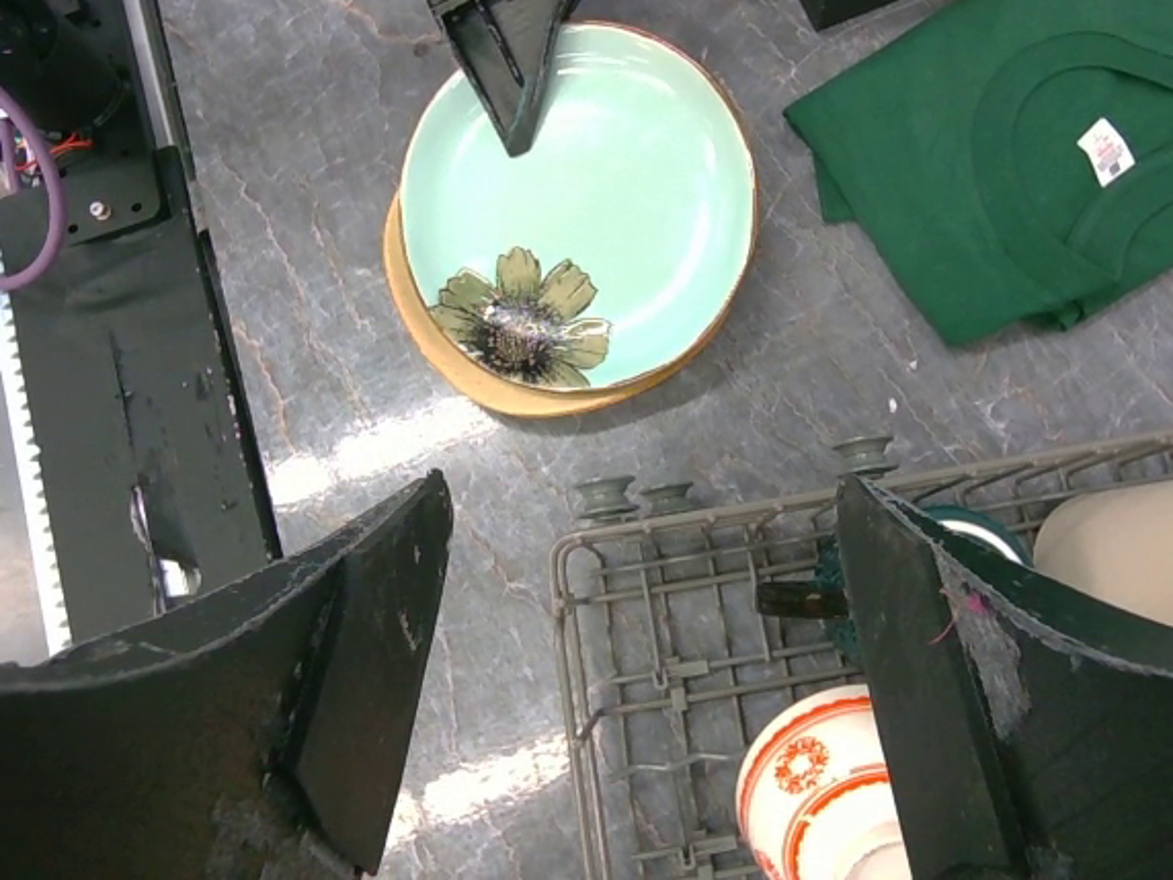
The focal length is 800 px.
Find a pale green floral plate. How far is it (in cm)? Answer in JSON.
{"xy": [581, 263], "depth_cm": 45.2}
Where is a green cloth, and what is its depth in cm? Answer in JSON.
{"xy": [946, 140], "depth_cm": 46.3}
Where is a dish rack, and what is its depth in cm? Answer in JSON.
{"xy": [671, 669], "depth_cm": 41.6}
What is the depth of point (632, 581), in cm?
43.5
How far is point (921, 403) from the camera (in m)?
0.453
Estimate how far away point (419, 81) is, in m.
0.512
